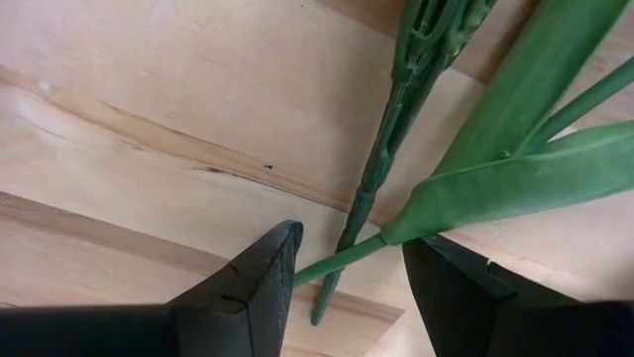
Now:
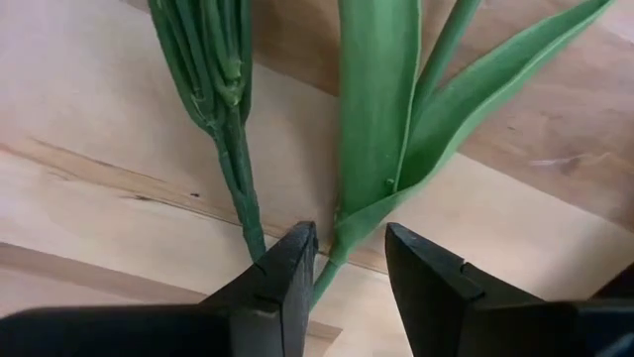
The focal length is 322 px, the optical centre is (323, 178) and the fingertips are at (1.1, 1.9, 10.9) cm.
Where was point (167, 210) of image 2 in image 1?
[237, 182]
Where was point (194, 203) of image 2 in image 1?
[266, 176]
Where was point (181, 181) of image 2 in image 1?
[256, 150]
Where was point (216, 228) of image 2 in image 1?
[287, 202]
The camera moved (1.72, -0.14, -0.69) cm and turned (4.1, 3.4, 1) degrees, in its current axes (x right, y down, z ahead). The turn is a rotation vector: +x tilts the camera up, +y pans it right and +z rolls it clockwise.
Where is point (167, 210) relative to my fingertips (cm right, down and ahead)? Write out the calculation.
Match in image 1: (237, 182)
Lens distortion: small
Corrected for the turn = (237, 182) rotated by (-4.1, -3.4, -1) degrees = (216, 207)
Disparity in x = 216 − 167 = 49 px
Pixels from centre = 216 − 323 = -107 px
Depth = (focal length × move right − pixels from centre × move ahead) ÷ disparity = (322 × 1.72 − (-107) × (-0.69)) ÷ 49 = (553.84 − 73.83) ÷ 49 = 480.01 ÷ 49 = 9.8 cm
Right of the camera = (x − centre x) × depth ÷ focal length = (167 − 323) × 9.8 ÷ 322 = -4.7 cm
Down from the camera = (y − centre y) × depth ÷ focal length = (210 − 178) × 9.8 ÷ 322 = 1.0 cm
Offset = (right, down, depth) − fingertips = (-4.7, 1.0, 9.8) − (1.1, 1.9, 10.9) = (-5.8, -0.9, -1.1) cm
Would closing now pinch that exact spot? no
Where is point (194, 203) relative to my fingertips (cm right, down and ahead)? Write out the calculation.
Match in image 1: (266, 176)
Lens distortion: small
Corrected for the turn = (266, 176) rotated by (-4.1, -3.4, -1) degrees = (246, 200)
Disparity in x = 246 − 194 = 52 px
Pixels from centre = 246 − 323 = -77 px
Depth = (focal length × move right − pixels from centre × move ahead) ÷ disparity = (322 × 1.72 − (-77) × (-0.69)) ÷ 52 = (553.84 − 53.13) ÷ 52 = 500.71 ÷ 52 = 9.6 cm
Right of the camera = (x − centre x) × depth ÷ focal length = (194 − 323) × 9.6 ÷ 322 = -3.8 cm
Down from the camera = (y − centre y) × depth ÷ focal length = (203 − 178) × 9.6 ÷ 322 = 0.7 cm
Offset = (right, down, depth) − fingertips = (-3.8, 0.7, 9.6) − (1.1, 1.9, 10.9) = (-4.9, -1.2, -1.3) cm
Would closing now pinch that exact spot? maybe
